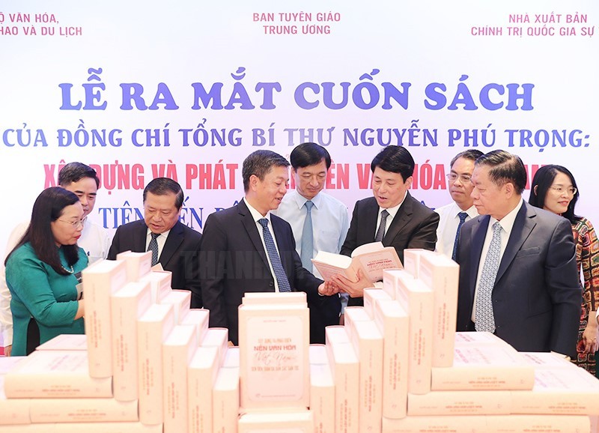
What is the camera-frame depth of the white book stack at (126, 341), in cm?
138.4
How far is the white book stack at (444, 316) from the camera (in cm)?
142.0
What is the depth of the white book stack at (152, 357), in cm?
139.0
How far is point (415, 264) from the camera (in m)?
1.623
